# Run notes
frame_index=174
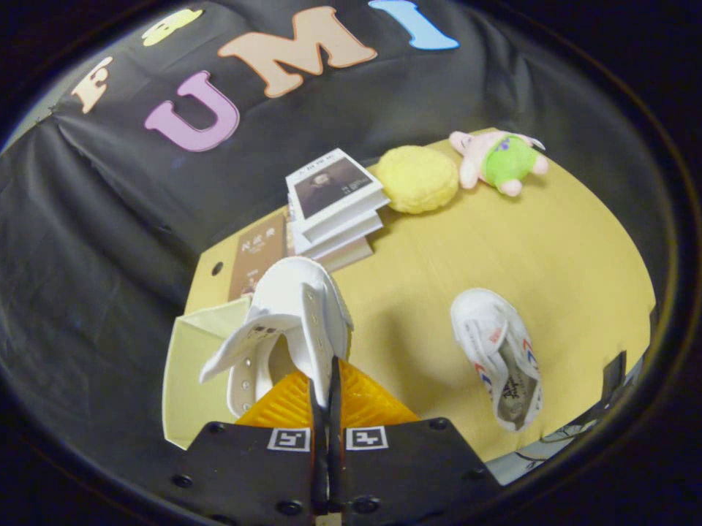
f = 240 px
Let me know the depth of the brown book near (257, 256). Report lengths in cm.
approx. 53.6 centimetres
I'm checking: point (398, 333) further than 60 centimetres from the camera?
no
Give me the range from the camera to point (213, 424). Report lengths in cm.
approx. 5.5 centimetres
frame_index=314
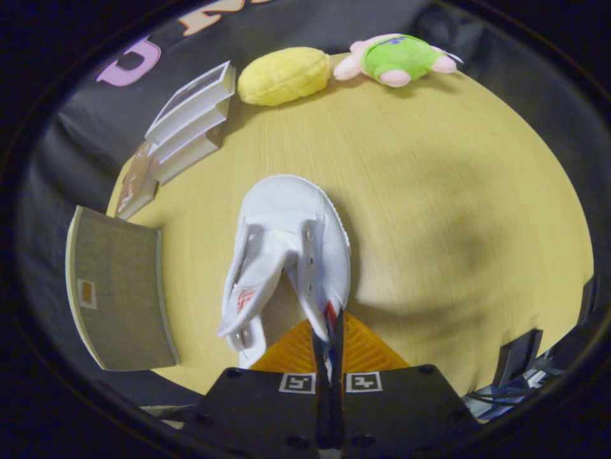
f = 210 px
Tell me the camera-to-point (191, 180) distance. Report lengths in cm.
approx. 31.9 centimetres
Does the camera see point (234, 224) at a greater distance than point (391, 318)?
yes
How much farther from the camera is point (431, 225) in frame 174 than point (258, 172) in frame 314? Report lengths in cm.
16.9 centimetres
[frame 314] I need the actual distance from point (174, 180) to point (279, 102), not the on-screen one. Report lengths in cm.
approx. 25.2 centimetres
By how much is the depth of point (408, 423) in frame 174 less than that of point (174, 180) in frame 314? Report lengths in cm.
27.8 centimetres
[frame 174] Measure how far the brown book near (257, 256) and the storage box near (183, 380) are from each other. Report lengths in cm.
approx. 35.8 centimetres
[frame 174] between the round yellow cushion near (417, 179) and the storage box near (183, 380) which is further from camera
the round yellow cushion
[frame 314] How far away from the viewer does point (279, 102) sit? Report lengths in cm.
approx. 27.9 centimetres
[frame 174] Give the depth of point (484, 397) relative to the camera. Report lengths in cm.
approx. 23.5 centimetres
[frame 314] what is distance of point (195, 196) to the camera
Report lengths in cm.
approx. 30.2 centimetres
